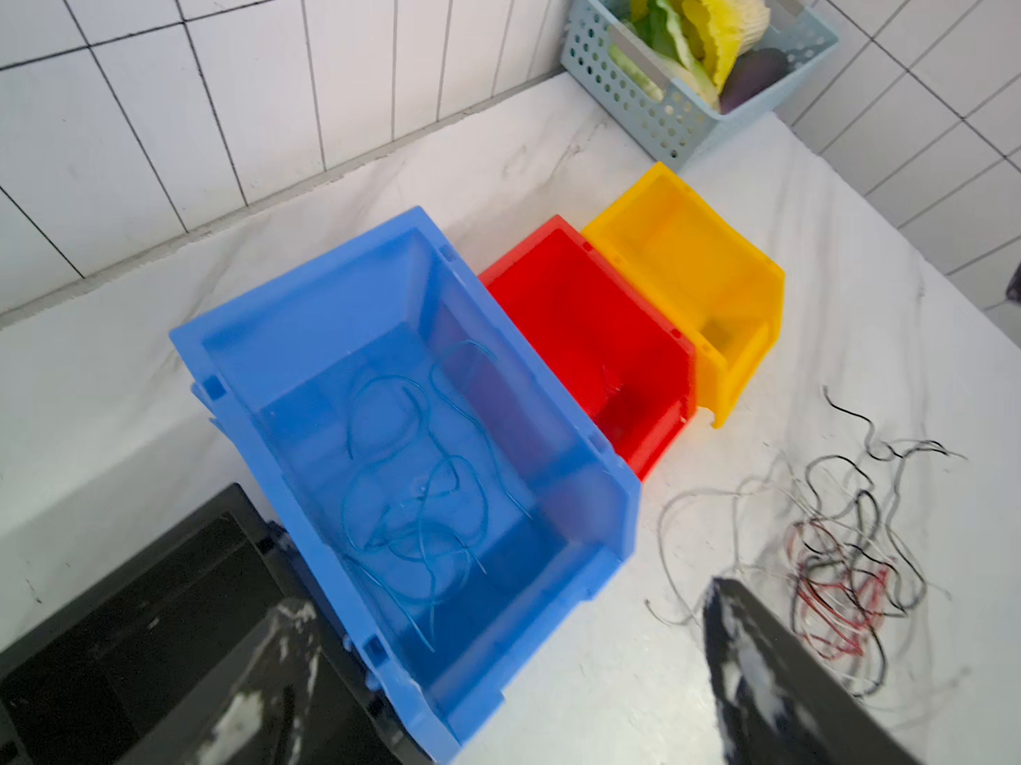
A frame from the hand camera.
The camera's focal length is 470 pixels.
Which horizontal direction in the frame leads the yellow bin at (671, 246) to the blue bin at (452, 491)? left
In the photo, does the blue bin at (452, 491) lie right or left of the pale blue basket at (676, 126)? left
Tell me if the pale blue basket at (676, 126) is up or down from the yellow bin at (671, 246) in this photo. up
Tell me whether the blue bin at (452, 491) is left or right of the matching red plastic bin at (620, 357) in the image. left
